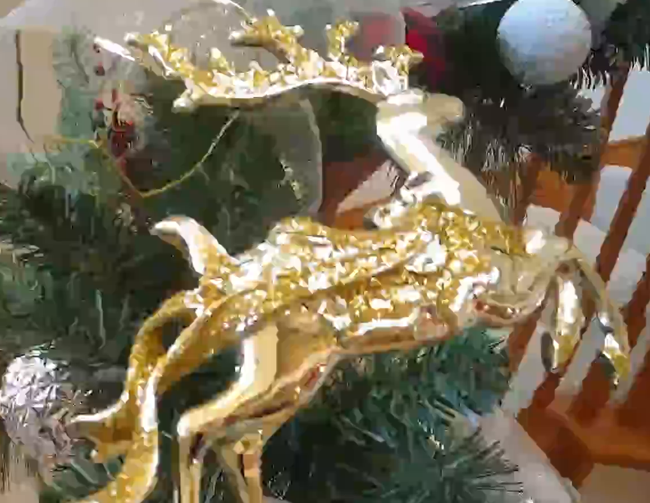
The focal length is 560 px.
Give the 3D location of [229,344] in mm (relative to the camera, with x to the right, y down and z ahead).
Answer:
(-17, 17, 104)

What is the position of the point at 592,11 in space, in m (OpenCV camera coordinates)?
(0.214, -0.192, 0.469)

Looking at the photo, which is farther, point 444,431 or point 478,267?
point 444,431

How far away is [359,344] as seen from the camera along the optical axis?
11.4 cm

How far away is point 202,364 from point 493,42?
1.438 feet

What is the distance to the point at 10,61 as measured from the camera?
295 mm

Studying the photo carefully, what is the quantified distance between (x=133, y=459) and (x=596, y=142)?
1.560 ft

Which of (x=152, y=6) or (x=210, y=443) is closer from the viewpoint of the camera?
(x=210, y=443)

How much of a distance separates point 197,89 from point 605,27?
44.9cm

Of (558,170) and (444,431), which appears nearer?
(444,431)

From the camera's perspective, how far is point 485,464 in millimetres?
186

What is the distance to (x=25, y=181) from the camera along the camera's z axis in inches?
9.10

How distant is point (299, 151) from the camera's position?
32.9 centimetres

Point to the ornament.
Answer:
[316, 302]

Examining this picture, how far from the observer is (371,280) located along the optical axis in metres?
0.120

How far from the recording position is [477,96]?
491mm

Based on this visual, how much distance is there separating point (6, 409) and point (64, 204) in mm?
121

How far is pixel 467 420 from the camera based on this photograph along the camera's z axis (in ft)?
0.701
